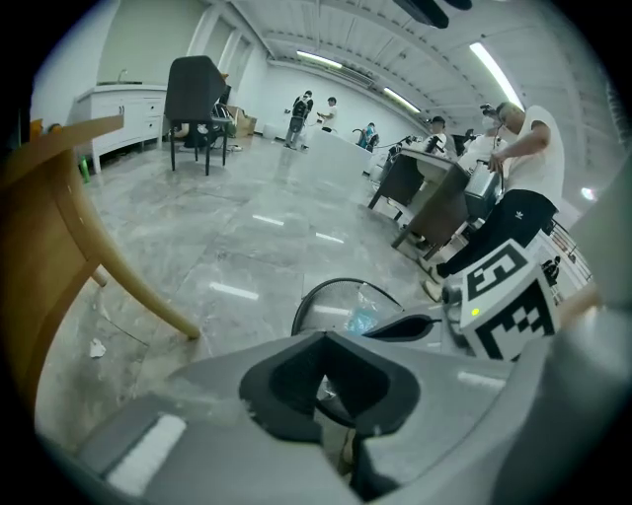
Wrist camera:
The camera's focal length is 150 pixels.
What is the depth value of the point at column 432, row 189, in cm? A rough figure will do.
105
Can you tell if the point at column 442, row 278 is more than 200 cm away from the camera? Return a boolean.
False
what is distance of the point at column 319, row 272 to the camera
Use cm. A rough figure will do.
63
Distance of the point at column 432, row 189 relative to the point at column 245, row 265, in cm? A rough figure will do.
147
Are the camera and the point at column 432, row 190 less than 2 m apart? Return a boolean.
True
